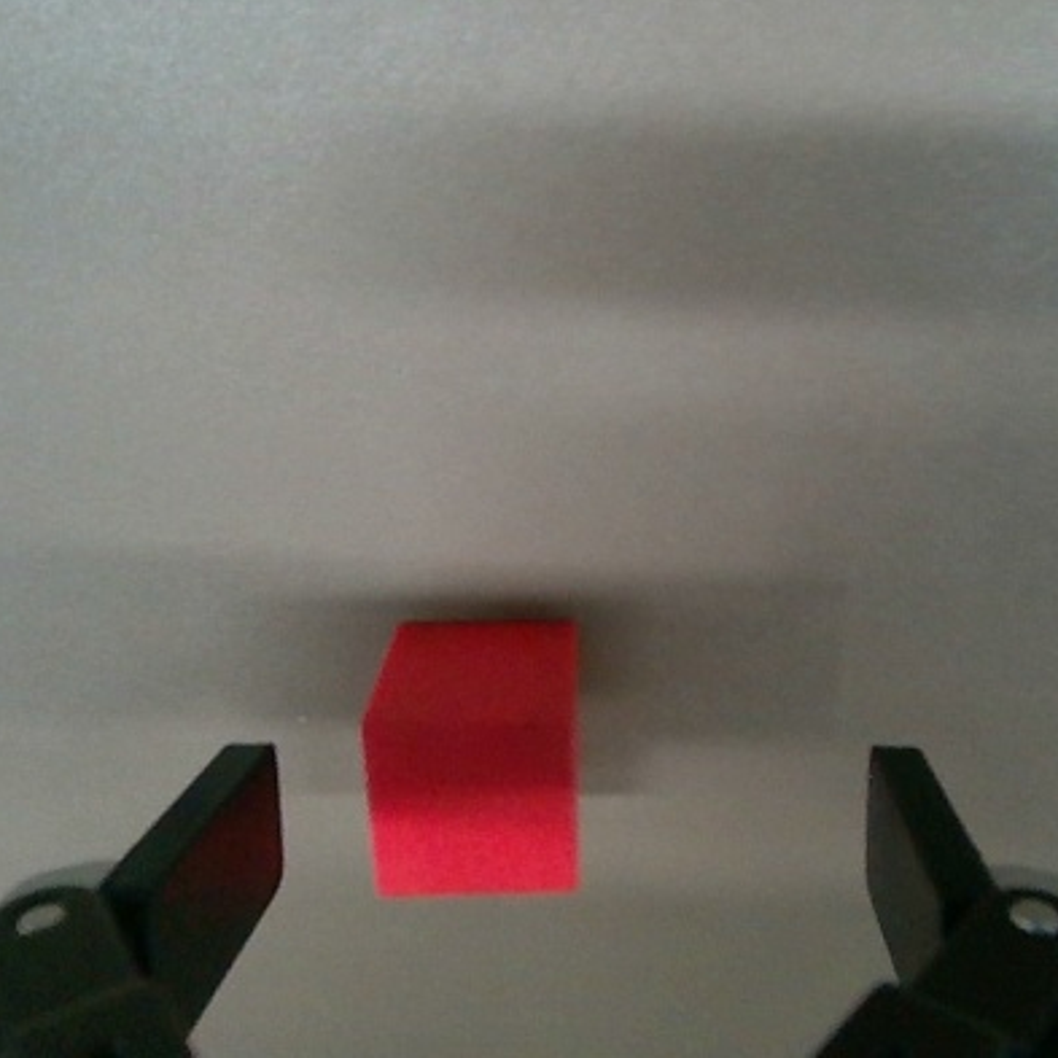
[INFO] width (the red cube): 0.033 m
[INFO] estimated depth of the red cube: 0.167 m
